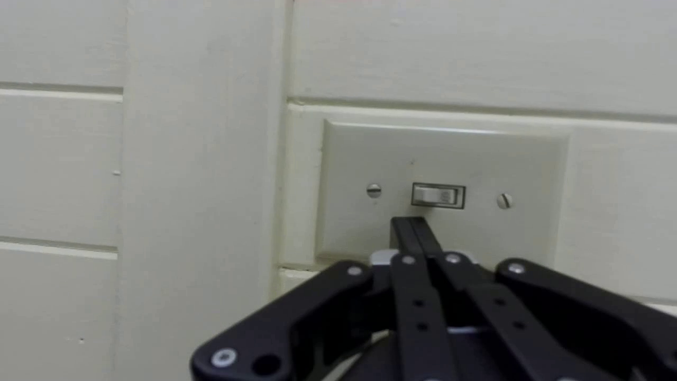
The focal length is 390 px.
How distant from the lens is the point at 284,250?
0.192m

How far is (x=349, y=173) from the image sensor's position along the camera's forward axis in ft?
0.597

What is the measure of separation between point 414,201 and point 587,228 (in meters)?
0.080

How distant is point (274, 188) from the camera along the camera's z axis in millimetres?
179

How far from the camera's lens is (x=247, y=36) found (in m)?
0.174

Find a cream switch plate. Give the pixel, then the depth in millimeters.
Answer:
(359,154), 181 millimeters

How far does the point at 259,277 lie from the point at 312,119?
0.078m

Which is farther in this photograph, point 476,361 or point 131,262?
point 131,262

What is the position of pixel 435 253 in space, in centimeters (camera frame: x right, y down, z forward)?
(3.2, 2.1, 13.4)

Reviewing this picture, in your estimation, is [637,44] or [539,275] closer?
[539,275]

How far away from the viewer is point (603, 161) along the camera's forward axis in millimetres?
175

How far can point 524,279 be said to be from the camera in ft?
0.377

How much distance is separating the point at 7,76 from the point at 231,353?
8.39 inches

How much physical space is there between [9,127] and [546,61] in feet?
0.885

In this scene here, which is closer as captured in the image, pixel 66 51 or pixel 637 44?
pixel 637 44

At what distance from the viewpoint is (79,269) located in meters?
0.204

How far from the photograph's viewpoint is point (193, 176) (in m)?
0.179

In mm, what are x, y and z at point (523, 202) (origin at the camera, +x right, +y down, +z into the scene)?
(82, 4, 175)
